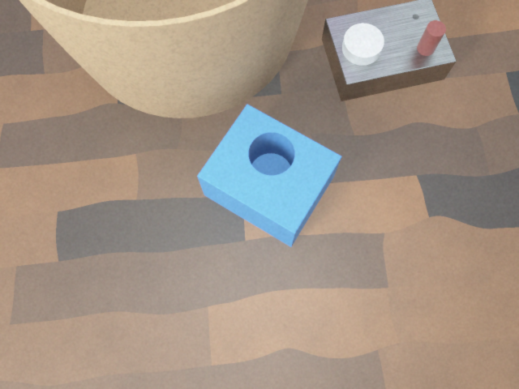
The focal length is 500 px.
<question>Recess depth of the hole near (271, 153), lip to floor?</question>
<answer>4.1 centimetres.</answer>
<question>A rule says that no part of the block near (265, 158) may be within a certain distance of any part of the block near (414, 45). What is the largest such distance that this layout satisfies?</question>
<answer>6.3 centimetres.</answer>
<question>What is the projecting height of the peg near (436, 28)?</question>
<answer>2.6 centimetres.</answer>
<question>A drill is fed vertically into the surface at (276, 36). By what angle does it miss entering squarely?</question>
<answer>83 deg.</answer>
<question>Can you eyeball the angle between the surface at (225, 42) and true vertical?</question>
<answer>6 deg.</answer>
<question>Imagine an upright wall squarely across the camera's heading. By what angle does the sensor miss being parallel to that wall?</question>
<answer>72 deg.</answer>
